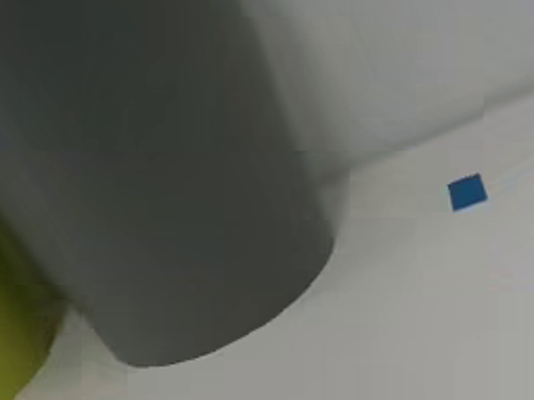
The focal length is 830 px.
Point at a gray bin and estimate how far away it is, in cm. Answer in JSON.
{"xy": [114, 86], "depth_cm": 38.2}
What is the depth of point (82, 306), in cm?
47.6
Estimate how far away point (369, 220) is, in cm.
49.1
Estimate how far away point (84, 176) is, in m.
0.40
